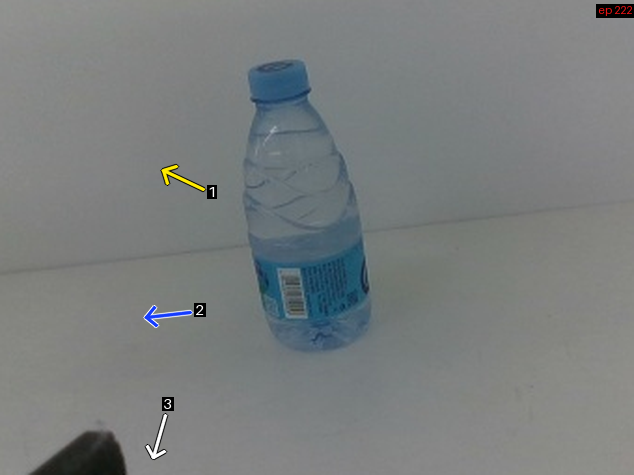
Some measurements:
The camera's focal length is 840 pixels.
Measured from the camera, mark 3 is 425 mm away.
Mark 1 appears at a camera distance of 642 mm.
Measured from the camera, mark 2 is 570 mm away.
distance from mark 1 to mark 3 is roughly 273 mm
